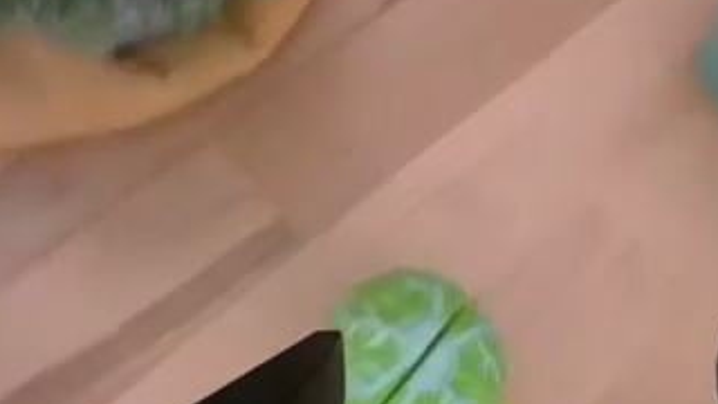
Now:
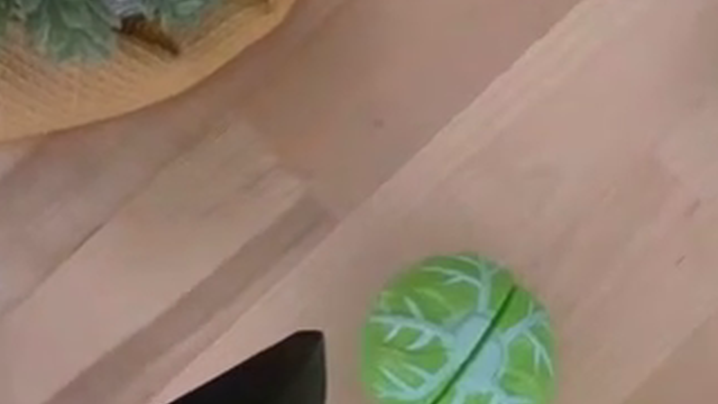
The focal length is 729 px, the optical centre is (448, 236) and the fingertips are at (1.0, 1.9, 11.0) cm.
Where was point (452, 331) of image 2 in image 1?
[405, 331]
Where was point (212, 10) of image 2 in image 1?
[204, 33]
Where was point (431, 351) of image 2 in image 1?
[385, 348]
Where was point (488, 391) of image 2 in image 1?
[437, 391]
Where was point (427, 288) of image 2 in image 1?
[384, 294]
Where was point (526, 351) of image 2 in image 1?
[475, 356]
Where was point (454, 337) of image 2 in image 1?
[407, 337]
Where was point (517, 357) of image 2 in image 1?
[466, 362]
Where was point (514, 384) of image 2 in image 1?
[463, 388]
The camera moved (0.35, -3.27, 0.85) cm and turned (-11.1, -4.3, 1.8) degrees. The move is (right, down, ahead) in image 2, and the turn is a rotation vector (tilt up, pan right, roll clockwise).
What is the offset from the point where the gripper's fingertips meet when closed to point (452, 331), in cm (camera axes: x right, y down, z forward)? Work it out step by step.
Same point in image 1: (405, 331)
Lens distortion: small
Corrected for the turn = (405, 331) rotated by (11.1, 4.3, -1.8) degrees = (461, 190)
Parallax in y = 190 - 331 = -141 px
Pixels from centre = 190 - 236 = -46 px
Depth = (focal length * move down - pixels from centre * move ahead) / parallax = (729 * (-3.27) - (-46) * 0.85) / (-141) = (-2383.83 - (-39.1)) / (-141) = -2344.73 / (-141) = 16.6 cm
Right of the camera = (x - centre x) * depth / focal length = (452 - 448) * 16.6 / 729 = 0.1 cm
Down from the camera = (y - centre y) * depth / focal length = (331 - 236) * 16.6 / 729 = 2.2 cm
Offset = (right, down, depth) - fingertips = (0.1, 2.2, 16.6) - (1.0, 1.9, 11.0) = (-0.9, 0.3, 5.6) cm
If I closed now, would that point be between the fingertips? no
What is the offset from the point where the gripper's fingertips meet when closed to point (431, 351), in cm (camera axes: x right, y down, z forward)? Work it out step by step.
Same point in image 1: (385, 348)
Lens distortion: small
Corrected for the turn = (385, 348) rotated by (11.1, 4.3, -1.8) degrees = (442, 207)
Parallax in y = 207 - 351 = -144 px
Pixels from centre = 207 - 236 = -29 px
Depth = (focal length * move down - pixels from centre * move ahead) / parallax = (729 * (-3.27) - (-29) * 0.85) / (-144) = (-2383.83 - (-24.65)) / (-144) = -2359.18 / (-144) = 16.4 cm
Right of the camera = (x - centre x) * depth / focal length = (431 - 448) * 16.4 / 729 = -0.4 cm
Down from the camera = (y - centre y) * depth / focal length = (351 - 236) * 16.4 / 729 = 2.6 cm
Offset = (right, down, depth) - fingertips = (-0.4, 2.6, 16.4) - (1.0, 1.9, 11.0) = (-1.4, 0.7, 5.4) cm
If I closed now, would that point be between the fingertips? no
